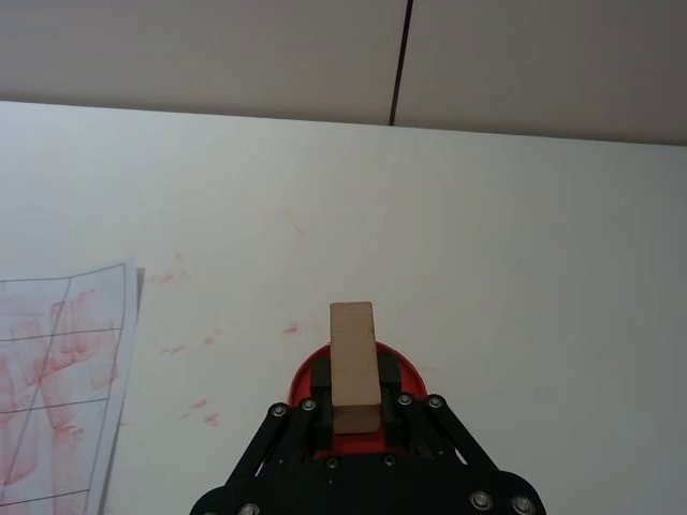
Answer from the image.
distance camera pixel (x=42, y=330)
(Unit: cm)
22.9 cm

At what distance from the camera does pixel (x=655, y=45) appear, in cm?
35.6 cm

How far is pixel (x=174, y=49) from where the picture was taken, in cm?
35.8 cm

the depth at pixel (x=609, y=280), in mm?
295 mm

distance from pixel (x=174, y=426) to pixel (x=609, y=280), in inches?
11.5 in

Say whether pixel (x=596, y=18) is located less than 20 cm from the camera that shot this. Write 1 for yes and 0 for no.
0

